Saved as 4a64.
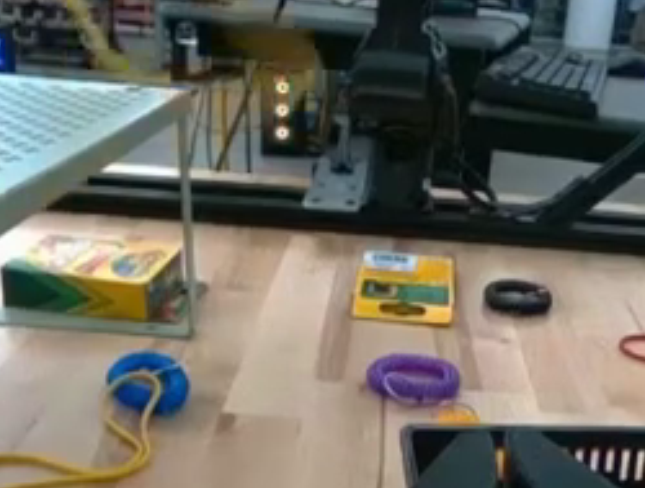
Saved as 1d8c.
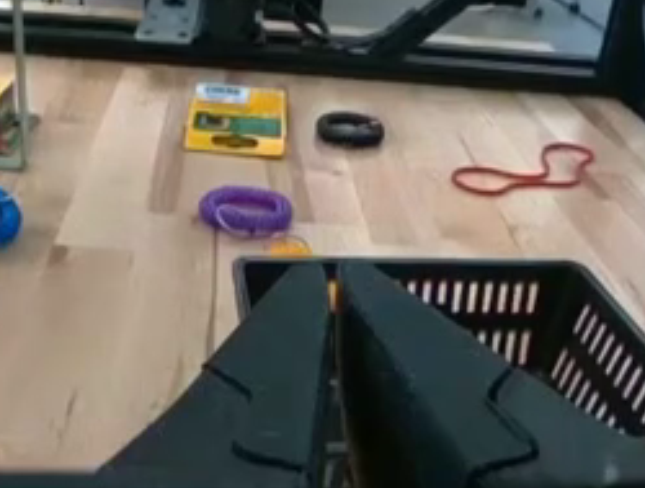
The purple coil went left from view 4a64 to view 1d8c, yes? yes
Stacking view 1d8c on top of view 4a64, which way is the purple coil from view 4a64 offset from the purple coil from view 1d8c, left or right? right
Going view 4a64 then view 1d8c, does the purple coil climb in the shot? yes
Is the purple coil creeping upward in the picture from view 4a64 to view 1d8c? yes
